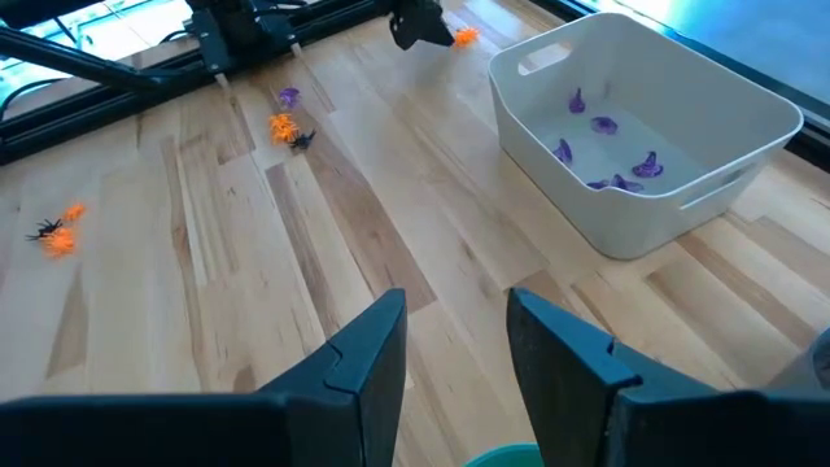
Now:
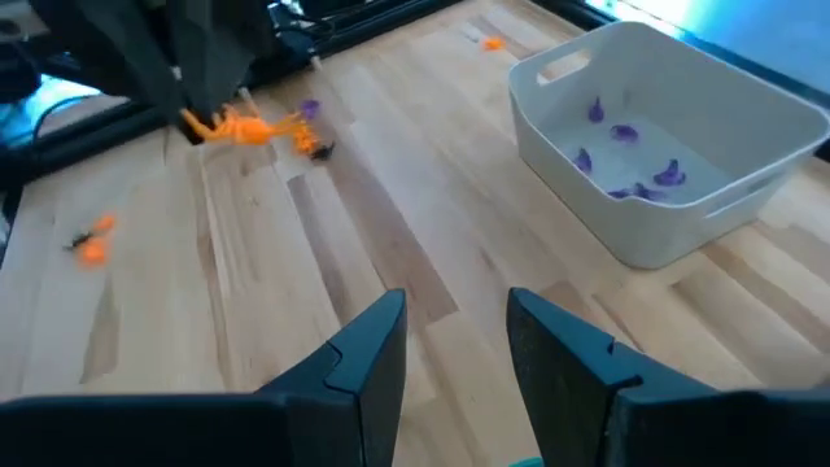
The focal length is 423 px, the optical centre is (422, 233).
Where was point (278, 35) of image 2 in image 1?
[257, 20]
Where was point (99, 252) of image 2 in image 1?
[68, 242]
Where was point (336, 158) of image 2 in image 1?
[316, 147]
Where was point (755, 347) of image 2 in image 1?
[726, 335]
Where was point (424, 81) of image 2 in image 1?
[406, 70]
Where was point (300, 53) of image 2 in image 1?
[279, 40]
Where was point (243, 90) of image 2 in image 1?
[220, 76]
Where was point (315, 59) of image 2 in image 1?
[296, 46]
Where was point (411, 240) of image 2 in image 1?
[391, 230]
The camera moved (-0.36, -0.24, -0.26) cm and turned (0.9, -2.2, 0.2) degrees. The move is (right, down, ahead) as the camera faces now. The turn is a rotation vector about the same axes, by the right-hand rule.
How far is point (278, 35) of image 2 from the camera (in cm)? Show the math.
Match in image 1: (257, 20)
Lens distortion: small
Corrected for the turn = (257, 20) rotated by (-0.9, 2.2, -0.2) degrees = (276, 32)
Shift in y = 32 - 35 = -3 px, too small to triangulate
Estimated depth: about 58.5 cm
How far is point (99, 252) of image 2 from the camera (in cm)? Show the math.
Match in image 1: (68, 242)
Lens distortion: small
Corrected for the turn = (68, 242) rotated by (-0.9, 2.2, -0.2) degrees = (95, 249)
Shift in x = 95 - 99 = -4 px, too small to triangulate
Estimated depth: about 43.4 cm
